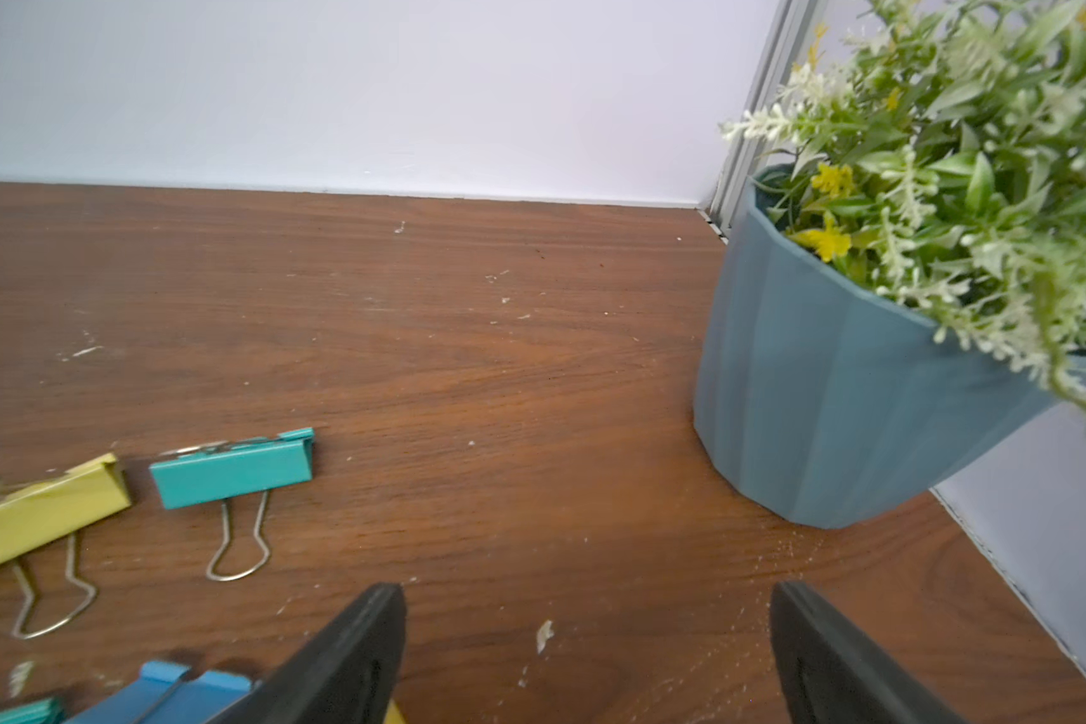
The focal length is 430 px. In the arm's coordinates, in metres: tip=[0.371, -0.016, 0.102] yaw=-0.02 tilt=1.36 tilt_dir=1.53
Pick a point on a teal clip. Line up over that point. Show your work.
Teal clip: at (232, 473)
Going straight down, the gripper lands at: (539, 721)
Error right in the image ~ -0.138 m
Error up in the image ~ 0.072 m
Image right, in the arm's axes = (cos(yaw), sin(yaw)) = (cos(-0.02), sin(-0.02)) = (1.000, -0.020)
Image up, in the arm's axes = (-sin(yaw), cos(yaw)) = (0.020, 1.000)
Move = error right * image right + error up * image up = -0.138 * (1.000, -0.020) + 0.072 * (0.020, 1.000) = (-0.137, 0.075) m
New position = tip + move = (0.371, -0.016) + (-0.137, 0.075) = (0.234, 0.059) m
Distance to move = sqrt((-0.137)**2 + 0.075**2) = 0.156 m
Lined up to begin with (within 0.02 m)? 0.156 >= 0.02, so no
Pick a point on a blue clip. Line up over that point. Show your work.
Blue clip: at (152, 700)
Going straight down, the gripper lands at: (539, 721)
Error right in the image ~ -0.118 m
Error up in the image ~ -0.003 m
Image right, in the arm's axes = (cos(yaw), sin(yaw)) = (cos(-0.02), sin(-0.02)) = (1.000, -0.020)
Image up, in the arm's axes = (-sin(yaw), cos(yaw)) = (0.020, 1.000)
Move = error right * image right + error up * image up = -0.118 * (1.000, -0.020) + (-0.003) * (0.020, 1.000) = (-0.118, -0.001) m
New position = tip + move = (0.371, -0.016) + (-0.118, -0.001) = (0.253, -0.017) m
Distance to move = sqrt((-0.118)**2 + (-0.001)**2) = 0.118 m
Lined up to begin with (within 0.02 m)? 0.118 >= 0.02, so no
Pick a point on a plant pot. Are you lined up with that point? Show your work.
Plant pot: at (818, 390)
Going straight down, the gripper lands at: (539, 721)
Error right in the image ~ 0.092 m
Error up in the image ~ 0.078 m
Image right, in the arm's axes = (cos(yaw), sin(yaw)) = (cos(-0.02), sin(-0.02)) = (1.000, -0.020)
Image up, in the arm's axes = (-sin(yaw), cos(yaw)) = (0.020, 1.000)
Move = error right * image right + error up * image up = 0.092 * (1.000, -0.020) + 0.078 * (0.020, 1.000) = (0.094, 0.076) m
New position = tip + move = (0.371, -0.016) + (0.094, 0.076) = (0.465, 0.060) m
Distance to move = sqrt(0.094**2 + 0.076**2) = 0.121 m
Lined up (within 0.02 m)? 0.121 >= 0.02, so no
